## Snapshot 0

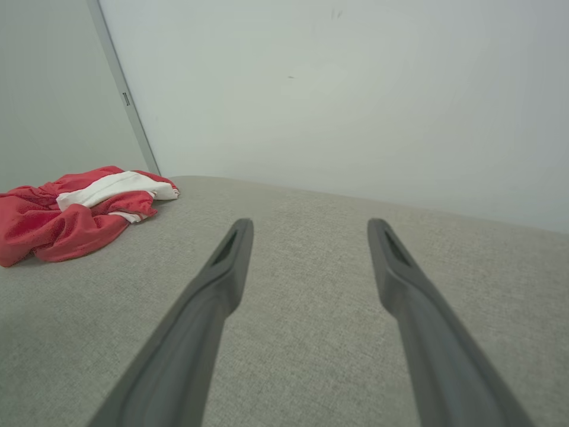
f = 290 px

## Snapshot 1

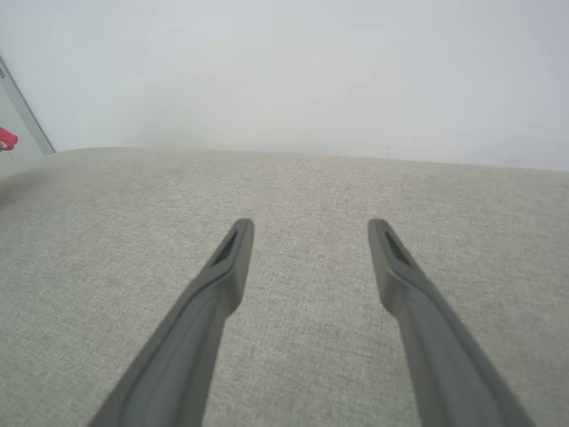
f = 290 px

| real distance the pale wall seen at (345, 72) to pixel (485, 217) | 33 cm |
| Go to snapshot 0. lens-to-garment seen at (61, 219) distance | 36 cm |
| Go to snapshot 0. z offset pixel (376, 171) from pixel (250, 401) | 36 cm |
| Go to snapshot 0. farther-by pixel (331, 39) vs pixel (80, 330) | 23 cm |
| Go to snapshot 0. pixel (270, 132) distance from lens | 66 cm |
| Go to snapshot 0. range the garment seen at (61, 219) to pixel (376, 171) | 49 cm |
